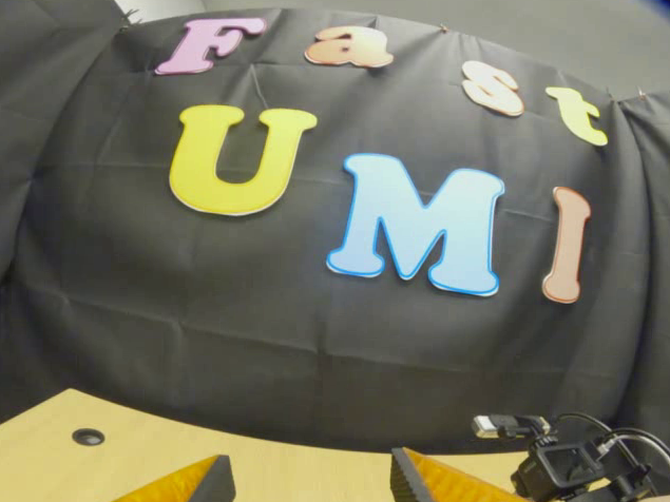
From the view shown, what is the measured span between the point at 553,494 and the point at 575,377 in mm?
736

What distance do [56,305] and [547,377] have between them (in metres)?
1.304

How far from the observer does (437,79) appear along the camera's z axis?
0.887 m

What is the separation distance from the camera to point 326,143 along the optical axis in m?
0.819

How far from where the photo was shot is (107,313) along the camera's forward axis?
659 millimetres

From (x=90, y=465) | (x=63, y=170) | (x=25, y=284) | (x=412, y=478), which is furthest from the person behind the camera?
(x=63, y=170)

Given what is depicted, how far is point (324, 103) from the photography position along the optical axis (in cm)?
84.4

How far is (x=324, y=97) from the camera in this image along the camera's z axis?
2.779 ft

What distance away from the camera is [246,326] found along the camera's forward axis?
0.688 meters

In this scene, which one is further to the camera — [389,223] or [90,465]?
[389,223]

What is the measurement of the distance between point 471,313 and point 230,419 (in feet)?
2.008

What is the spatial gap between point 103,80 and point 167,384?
110.2 centimetres

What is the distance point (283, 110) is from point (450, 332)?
75.3 centimetres

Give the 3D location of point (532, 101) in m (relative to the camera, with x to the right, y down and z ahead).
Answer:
(0.653, -0.596, 0.884)

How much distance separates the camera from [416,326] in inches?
27.85

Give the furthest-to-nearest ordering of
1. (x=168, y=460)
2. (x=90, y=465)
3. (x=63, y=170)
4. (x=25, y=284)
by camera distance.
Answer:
(x=63, y=170) → (x=25, y=284) → (x=168, y=460) → (x=90, y=465)

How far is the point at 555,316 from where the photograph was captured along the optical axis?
2.387ft

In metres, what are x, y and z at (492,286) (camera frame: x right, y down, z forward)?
(0.370, 0.081, 0.730)

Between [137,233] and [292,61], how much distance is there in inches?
27.73

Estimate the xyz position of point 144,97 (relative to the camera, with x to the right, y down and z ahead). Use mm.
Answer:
(-542, -550, 795)

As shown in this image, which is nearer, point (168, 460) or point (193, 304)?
point (168, 460)

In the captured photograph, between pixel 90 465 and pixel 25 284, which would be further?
pixel 25 284

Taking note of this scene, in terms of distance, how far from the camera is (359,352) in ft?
2.265
